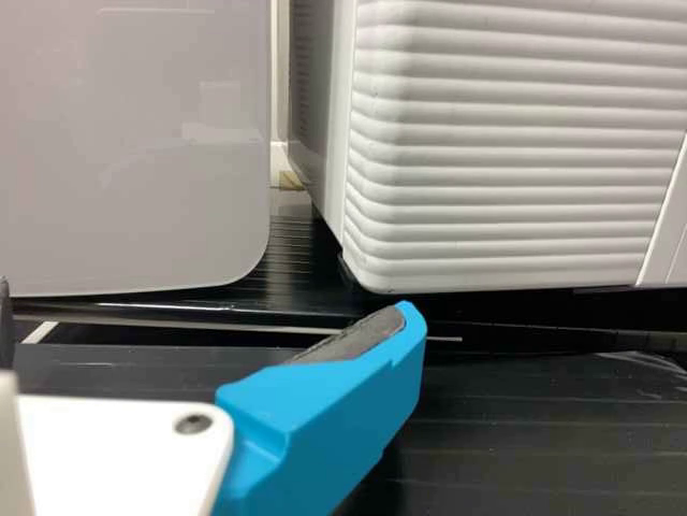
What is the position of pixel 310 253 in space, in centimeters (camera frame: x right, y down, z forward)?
(-2.5, -0.3, 37.7)

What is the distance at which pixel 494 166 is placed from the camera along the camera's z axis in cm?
22.7

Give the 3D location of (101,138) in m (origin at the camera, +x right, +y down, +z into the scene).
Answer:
(-0.121, -0.060, 0.243)

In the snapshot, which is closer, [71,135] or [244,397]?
[244,397]

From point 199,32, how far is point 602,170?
0.204 metres

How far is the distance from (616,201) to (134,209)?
0.822 ft

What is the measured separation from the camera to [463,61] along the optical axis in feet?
0.672

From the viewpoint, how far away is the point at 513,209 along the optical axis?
0.784 feet

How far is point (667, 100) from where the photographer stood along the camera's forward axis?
0.737 ft

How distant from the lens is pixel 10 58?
8.67 inches

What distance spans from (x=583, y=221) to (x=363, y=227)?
11.3cm

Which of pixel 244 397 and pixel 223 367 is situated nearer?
pixel 244 397

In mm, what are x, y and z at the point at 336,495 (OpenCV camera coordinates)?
(-1, 48, 99)

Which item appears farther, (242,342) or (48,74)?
(242,342)

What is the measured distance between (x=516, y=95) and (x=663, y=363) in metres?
0.189

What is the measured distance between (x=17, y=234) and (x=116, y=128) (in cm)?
8.0

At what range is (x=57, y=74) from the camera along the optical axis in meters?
0.227

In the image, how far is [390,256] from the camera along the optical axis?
0.241 m

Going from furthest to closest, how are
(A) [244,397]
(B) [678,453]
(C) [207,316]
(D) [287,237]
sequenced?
(D) [287,237]
(C) [207,316]
(B) [678,453]
(A) [244,397]

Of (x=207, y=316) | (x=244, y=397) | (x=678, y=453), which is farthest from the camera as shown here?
(x=207, y=316)

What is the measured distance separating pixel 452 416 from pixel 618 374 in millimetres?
111

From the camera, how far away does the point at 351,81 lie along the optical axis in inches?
9.52

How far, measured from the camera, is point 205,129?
0.821 feet
